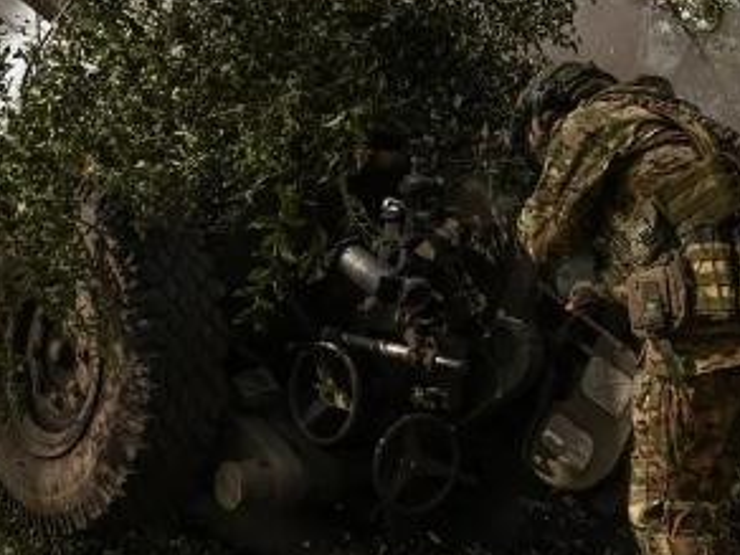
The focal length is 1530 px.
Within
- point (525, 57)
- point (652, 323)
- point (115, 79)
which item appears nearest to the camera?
point (652, 323)

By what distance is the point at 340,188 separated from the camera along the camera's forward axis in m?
5.75

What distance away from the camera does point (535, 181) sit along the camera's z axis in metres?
5.84

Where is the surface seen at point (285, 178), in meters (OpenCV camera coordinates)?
(-0.32, -0.38, 5.76)

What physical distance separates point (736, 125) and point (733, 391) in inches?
289

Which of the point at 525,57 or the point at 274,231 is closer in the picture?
the point at 274,231

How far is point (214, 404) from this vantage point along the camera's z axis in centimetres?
555

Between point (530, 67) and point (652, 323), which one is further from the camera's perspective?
point (530, 67)

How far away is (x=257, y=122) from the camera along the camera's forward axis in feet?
18.7

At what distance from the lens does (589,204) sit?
5.11 meters

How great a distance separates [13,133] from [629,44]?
5928mm

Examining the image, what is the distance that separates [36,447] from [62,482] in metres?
0.27

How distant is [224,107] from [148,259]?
667 mm

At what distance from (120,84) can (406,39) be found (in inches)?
51.1

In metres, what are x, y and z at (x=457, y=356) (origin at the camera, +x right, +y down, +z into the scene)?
(0.31, 0.28, 5.51)

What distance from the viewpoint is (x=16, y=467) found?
6.08 metres

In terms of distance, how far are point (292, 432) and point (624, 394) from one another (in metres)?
1.21

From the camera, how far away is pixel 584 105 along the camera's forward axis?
5.29 metres

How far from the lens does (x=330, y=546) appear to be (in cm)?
585

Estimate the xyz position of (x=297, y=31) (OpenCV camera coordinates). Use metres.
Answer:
(-0.28, -0.97, 5.94)

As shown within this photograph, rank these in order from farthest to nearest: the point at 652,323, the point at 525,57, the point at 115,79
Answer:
the point at 525,57
the point at 115,79
the point at 652,323

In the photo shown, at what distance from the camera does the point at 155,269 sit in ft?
18.1
